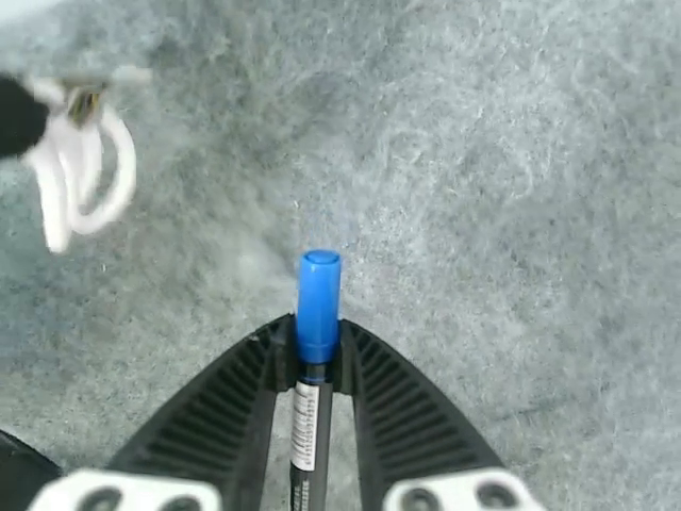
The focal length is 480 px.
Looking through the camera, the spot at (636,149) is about 237 mm away.
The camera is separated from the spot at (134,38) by 214 mm.
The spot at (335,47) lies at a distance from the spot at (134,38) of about 89 mm.
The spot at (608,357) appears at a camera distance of 266 mm.
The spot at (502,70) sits 224 mm from the camera.
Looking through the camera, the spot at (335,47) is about 218 mm away.
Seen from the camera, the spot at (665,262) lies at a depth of 253 mm.
